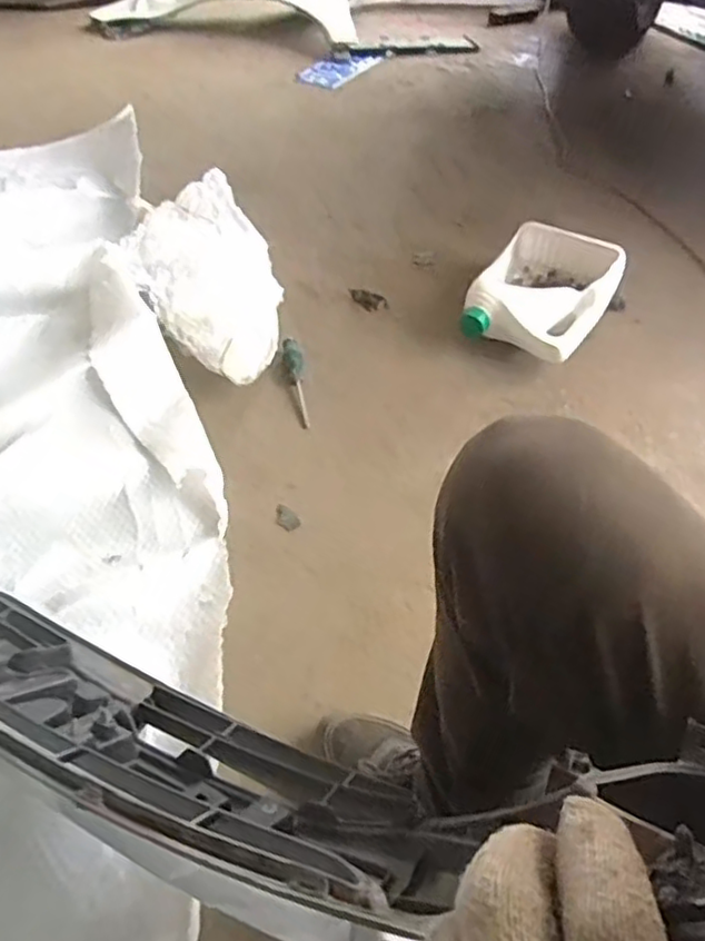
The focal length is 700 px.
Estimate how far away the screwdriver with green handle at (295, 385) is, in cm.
111.7
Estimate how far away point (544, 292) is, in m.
1.19
